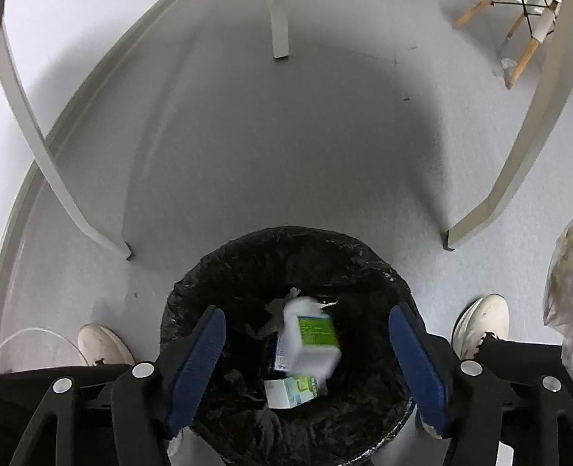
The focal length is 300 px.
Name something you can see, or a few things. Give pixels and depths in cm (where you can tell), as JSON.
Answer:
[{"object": "grey floor", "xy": [288, 151], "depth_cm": 62.9}, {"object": "pale table leg", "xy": [16, 78]}, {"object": "green label", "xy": [311, 339], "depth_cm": 39.6}, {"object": "small carton", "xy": [291, 393], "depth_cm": 39.9}, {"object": "black-lined trash bin", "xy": [221, 269], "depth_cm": 29.3}, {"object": "white shoe", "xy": [103, 345], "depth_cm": 44.6}]

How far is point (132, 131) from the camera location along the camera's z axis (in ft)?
2.223

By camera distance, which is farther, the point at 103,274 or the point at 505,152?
the point at 505,152

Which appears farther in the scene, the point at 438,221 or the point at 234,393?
the point at 438,221

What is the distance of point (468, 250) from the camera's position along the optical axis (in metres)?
0.537

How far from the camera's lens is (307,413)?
36.7 cm

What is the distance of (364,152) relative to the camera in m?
0.624

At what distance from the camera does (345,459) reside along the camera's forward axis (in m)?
0.216

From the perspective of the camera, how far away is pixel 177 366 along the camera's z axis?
77 millimetres

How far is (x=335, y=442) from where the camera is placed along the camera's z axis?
25.8 centimetres

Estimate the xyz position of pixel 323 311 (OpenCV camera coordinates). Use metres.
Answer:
(0.053, 0.113, 0.423)

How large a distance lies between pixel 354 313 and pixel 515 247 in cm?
45.7

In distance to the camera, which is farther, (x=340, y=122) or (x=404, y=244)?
(x=340, y=122)

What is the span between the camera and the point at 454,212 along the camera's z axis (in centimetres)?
56.8

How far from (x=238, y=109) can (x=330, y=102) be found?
0.736 ft

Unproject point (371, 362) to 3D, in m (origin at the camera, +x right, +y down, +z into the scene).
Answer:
(0.108, 0.168, 0.352)

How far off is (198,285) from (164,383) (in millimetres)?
218

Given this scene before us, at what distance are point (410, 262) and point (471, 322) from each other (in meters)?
0.165
